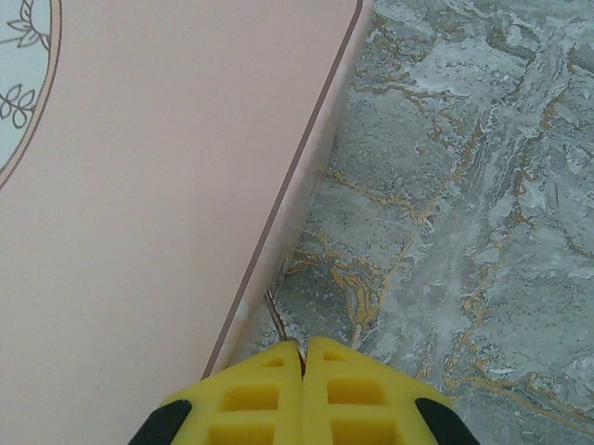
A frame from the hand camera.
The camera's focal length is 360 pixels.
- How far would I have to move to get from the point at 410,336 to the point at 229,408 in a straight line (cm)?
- 11.1 centimetres
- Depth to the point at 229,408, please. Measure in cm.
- 7.0 centimetres
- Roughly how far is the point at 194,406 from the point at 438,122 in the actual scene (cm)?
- 16.3 centimetres
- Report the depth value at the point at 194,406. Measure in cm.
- 6.2 centimetres
